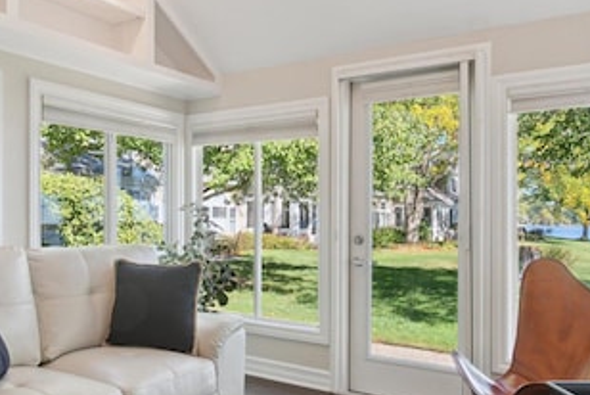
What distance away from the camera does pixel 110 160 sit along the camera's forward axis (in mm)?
3919

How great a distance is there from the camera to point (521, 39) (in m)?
3.30

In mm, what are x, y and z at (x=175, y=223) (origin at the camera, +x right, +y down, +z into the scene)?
(-998, 218, 4450)

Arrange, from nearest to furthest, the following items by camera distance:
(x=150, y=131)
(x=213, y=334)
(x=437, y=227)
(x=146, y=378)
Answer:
(x=146, y=378), (x=213, y=334), (x=437, y=227), (x=150, y=131)

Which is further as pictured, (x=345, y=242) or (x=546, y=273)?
(x=345, y=242)

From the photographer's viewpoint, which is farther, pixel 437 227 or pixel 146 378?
pixel 437 227

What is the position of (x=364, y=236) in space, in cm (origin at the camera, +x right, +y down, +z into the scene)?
(46, 27, 378)

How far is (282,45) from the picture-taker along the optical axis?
154 inches

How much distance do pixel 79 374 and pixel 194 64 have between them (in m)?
2.65

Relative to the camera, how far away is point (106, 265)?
2.99 m

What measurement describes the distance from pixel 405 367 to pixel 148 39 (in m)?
2.75

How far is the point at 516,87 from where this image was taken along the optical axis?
3.29m

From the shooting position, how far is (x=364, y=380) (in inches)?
145

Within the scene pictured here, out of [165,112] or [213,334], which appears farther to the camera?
[165,112]

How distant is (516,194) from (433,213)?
48cm

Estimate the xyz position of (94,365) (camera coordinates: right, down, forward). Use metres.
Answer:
(-0.93, 0.78, 2.43)

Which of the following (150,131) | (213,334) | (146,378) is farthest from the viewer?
(150,131)

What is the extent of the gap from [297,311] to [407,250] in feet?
3.10

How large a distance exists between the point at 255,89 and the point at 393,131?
1.11 metres

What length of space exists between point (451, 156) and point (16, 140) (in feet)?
8.73

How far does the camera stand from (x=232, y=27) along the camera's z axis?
3927 millimetres

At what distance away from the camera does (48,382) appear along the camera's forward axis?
7.05 ft

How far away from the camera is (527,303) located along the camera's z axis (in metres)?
2.94
